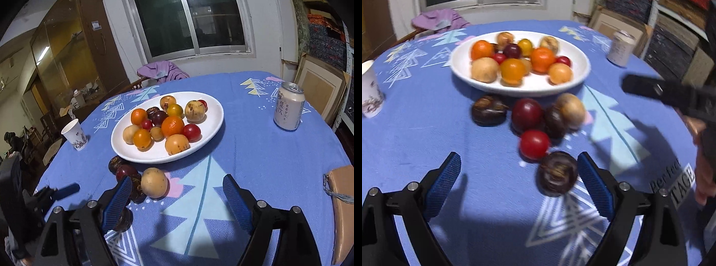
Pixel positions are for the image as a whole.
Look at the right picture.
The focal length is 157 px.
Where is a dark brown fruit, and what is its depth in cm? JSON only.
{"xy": [489, 111], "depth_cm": 18.1}
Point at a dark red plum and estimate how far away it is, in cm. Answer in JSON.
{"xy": [527, 116], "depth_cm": 16.5}
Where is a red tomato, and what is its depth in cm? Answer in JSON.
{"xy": [534, 144], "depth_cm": 14.7}
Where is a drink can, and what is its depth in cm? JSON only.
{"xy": [622, 51], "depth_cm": 30.8}
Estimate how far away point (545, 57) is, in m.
0.24
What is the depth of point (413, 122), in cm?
18.8
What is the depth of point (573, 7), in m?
1.22
